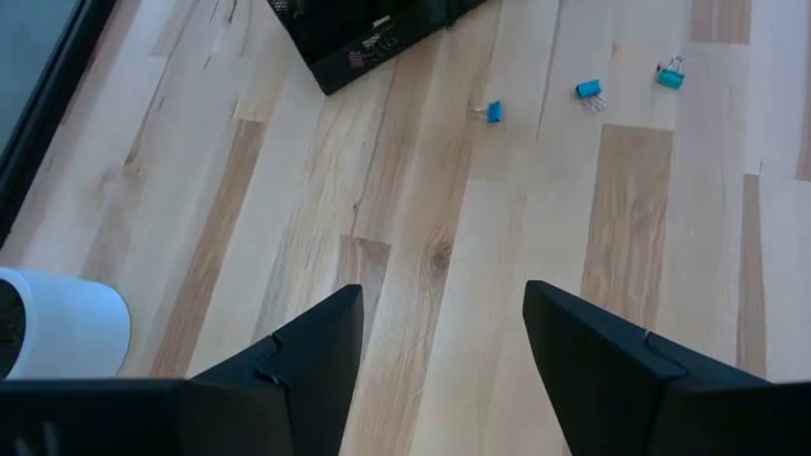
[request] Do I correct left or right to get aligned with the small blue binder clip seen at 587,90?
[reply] I'm going with right.
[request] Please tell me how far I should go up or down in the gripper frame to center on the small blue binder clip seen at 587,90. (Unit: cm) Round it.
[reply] Just 5 cm up.
